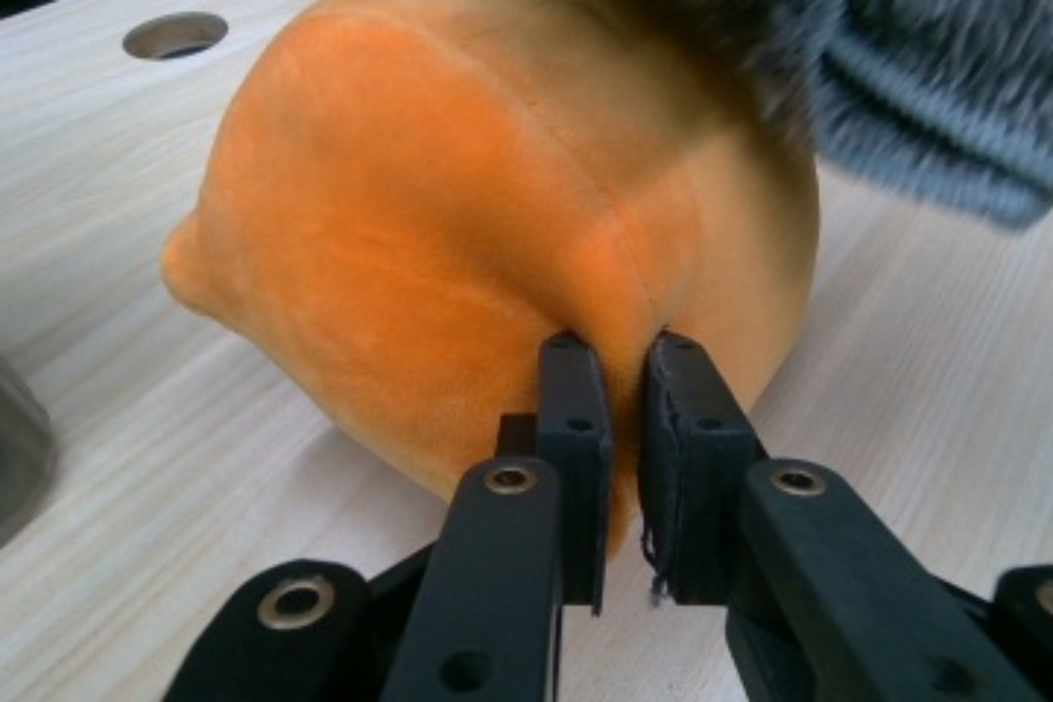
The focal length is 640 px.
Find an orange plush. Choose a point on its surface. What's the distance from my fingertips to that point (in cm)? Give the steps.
Where the fingertips would meet: at (615, 393), depth: about 11.4 cm
Orange plush: at (498, 179), depth: about 9.2 cm
Ahead = object depth - fingertip depth = 9.2 - 11.4 = -2.2 cm
Right of the fingertips: about -1.9 cm
Down from the fingertips: about -3.2 cm
Distance = sqrt(ahead^2 + right^2 + down^2) = sqrt((-2.2)^2 + (-1.9)^2 + (-3.2)^2) = 4.3 cm
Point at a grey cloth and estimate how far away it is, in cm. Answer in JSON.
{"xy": [990, 103], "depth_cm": 9.2}
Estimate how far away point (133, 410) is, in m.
0.182
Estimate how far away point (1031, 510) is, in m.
0.166
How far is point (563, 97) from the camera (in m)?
0.092
